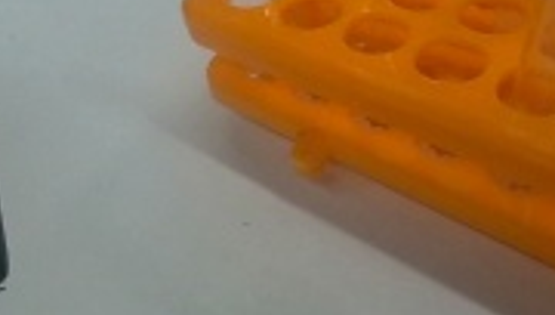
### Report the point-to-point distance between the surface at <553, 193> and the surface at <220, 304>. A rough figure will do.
9 cm

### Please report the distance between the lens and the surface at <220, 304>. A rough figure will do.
19 cm

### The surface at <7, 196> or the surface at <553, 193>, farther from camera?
the surface at <7, 196>

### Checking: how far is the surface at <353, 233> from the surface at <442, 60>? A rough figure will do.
6 cm

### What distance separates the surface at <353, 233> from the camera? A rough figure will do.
20 cm

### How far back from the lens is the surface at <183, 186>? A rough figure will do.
22 cm

